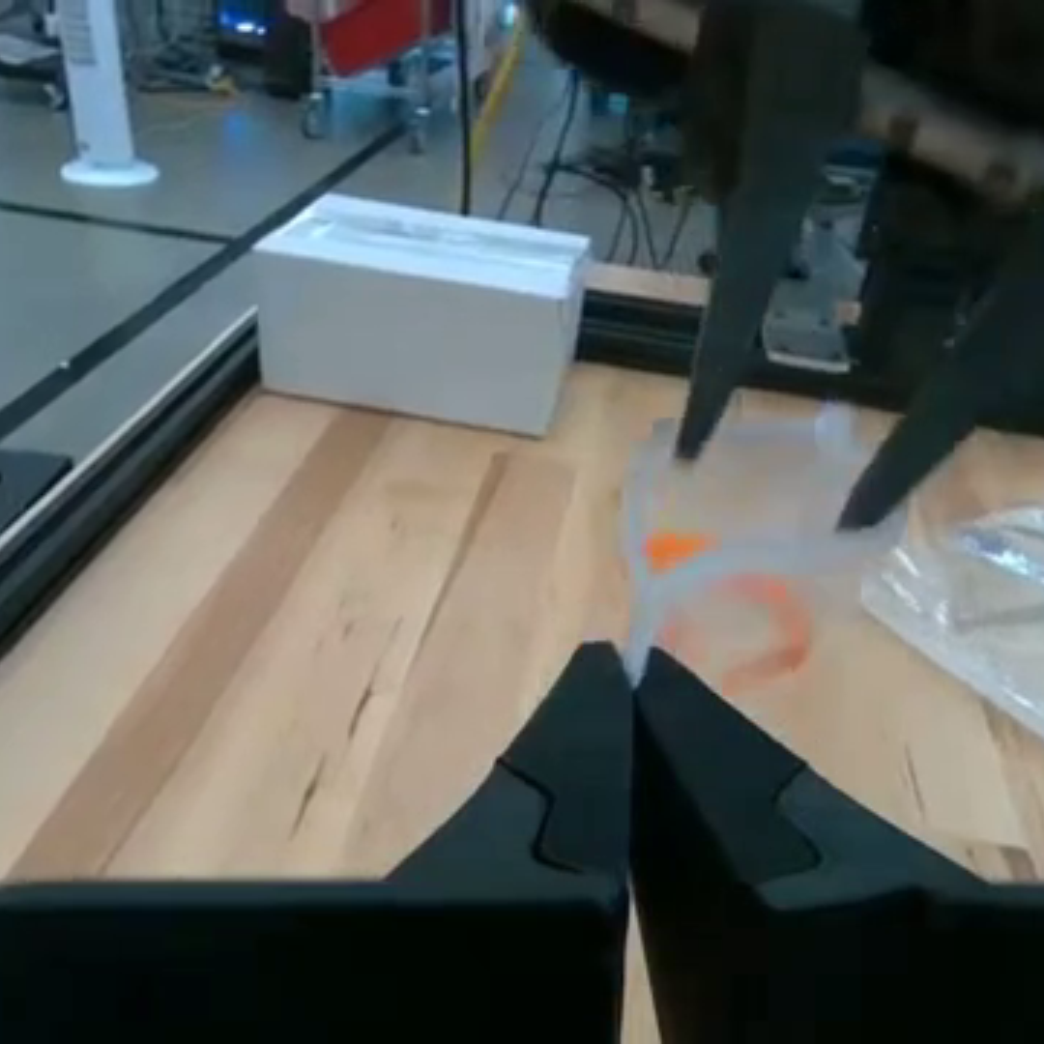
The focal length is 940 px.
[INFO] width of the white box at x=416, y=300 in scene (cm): 16.1
